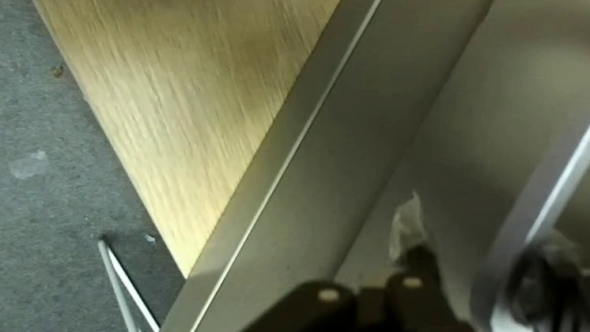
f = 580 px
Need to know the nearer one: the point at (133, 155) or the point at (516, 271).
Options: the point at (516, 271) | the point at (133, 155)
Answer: the point at (516, 271)
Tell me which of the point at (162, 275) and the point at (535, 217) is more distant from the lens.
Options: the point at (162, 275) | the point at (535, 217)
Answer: the point at (162, 275)
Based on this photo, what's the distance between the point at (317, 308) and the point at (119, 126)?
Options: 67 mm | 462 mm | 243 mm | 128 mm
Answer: 243 mm
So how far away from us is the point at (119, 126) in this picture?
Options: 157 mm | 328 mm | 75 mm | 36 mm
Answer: 328 mm
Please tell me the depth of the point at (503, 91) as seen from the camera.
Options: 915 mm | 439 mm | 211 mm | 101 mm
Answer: 211 mm
